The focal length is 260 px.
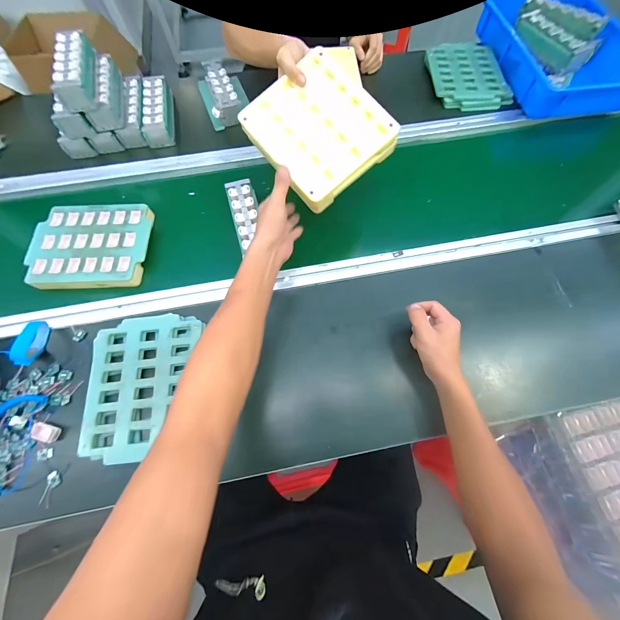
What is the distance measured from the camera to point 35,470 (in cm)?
40.1

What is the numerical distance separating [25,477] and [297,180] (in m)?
0.616

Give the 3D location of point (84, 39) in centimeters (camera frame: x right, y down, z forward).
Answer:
(-48.2, -57.7, 56.2)

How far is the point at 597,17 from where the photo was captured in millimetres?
643

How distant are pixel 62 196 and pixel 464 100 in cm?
109.9

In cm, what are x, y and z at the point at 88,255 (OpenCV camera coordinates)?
(-43.6, -10.7, 51.8)

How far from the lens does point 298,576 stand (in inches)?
9.90

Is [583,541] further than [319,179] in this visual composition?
Yes

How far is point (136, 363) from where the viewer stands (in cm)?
44.8

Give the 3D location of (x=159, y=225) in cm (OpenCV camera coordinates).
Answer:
(-33.7, -18.9, 59.0)

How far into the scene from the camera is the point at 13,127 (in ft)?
2.215

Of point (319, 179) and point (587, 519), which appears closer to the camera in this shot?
point (319, 179)

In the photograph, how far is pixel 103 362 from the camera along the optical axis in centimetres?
44.9

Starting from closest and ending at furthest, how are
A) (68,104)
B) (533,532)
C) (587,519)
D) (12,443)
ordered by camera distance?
(533,532) → (12,443) → (587,519) → (68,104)

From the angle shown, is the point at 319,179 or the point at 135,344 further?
the point at 135,344

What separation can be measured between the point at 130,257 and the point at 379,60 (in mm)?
814

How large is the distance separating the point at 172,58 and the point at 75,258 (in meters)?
2.284

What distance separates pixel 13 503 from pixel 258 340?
1.472 ft

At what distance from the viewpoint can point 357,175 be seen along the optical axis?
43.2cm

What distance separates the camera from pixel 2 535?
0.456 meters

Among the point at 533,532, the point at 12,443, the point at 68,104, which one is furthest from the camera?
the point at 68,104

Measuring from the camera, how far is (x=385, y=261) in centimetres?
53.1

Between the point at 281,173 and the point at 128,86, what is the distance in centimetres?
60.6
